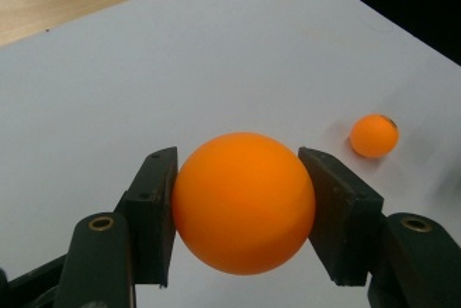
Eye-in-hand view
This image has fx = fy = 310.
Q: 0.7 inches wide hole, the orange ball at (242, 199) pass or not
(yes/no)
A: No
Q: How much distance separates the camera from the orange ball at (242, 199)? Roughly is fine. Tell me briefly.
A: 3 inches, roughly.
